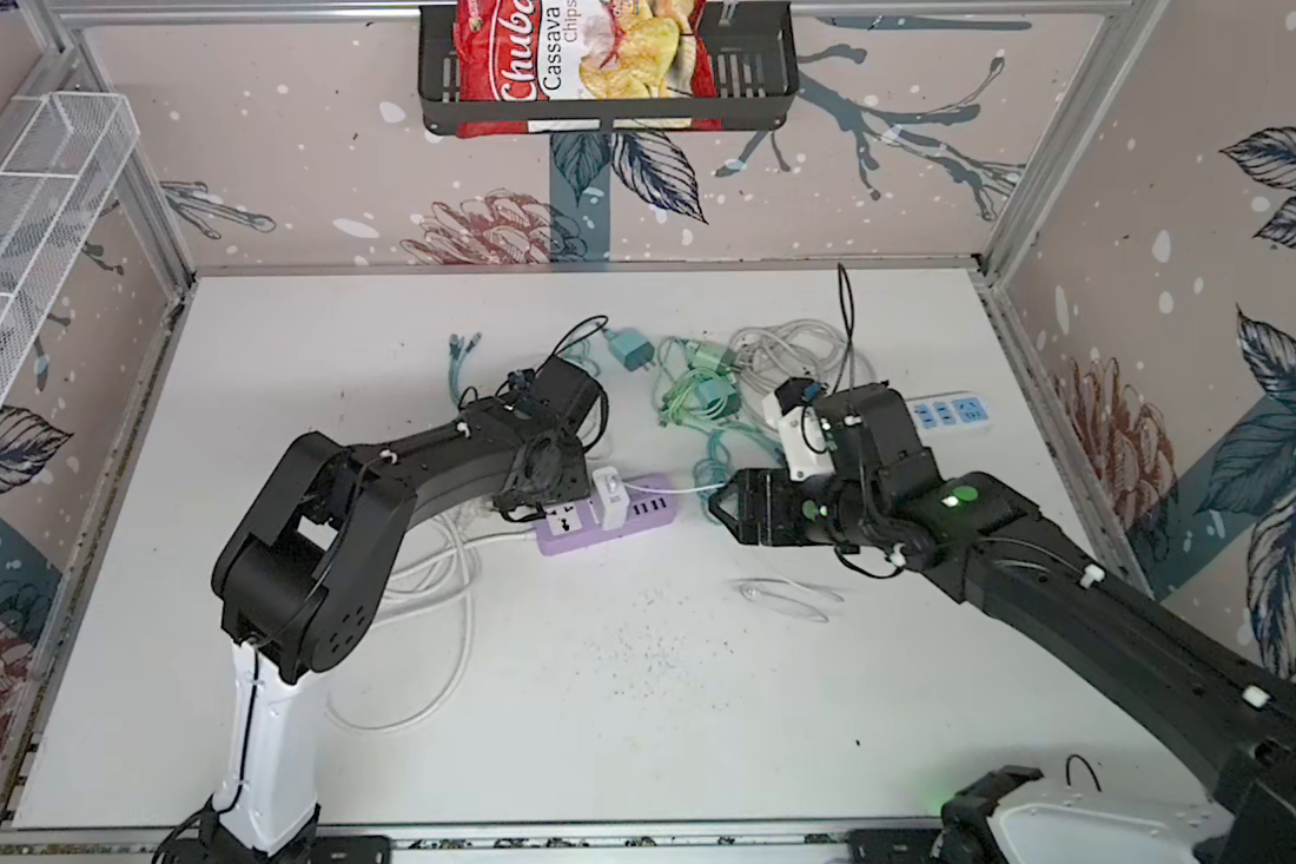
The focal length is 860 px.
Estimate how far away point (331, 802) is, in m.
0.81
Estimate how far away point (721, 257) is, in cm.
127.6
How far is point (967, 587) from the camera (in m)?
0.57
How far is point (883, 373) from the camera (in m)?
1.12
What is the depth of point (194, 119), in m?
1.11
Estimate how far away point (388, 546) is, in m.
0.54
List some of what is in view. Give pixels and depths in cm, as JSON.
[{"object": "red cassava chips bag", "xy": [542, 46], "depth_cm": 90.8}]
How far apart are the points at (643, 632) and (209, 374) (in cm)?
67.7
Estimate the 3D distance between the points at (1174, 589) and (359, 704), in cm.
88.1
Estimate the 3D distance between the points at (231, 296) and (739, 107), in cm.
76.5
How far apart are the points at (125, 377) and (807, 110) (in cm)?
99.0
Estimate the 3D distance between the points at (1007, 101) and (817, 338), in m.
0.38
